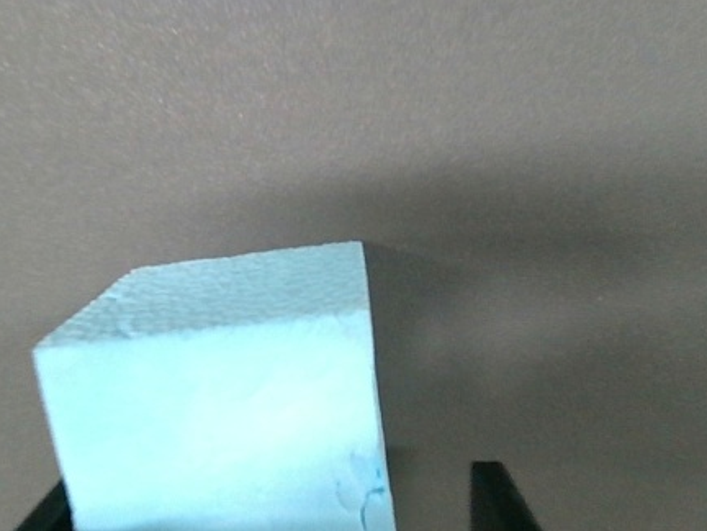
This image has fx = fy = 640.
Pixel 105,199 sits 15.7 cm from the camera.
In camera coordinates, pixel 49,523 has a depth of 12.1 cm.
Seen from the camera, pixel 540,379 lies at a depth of 16.7 cm.
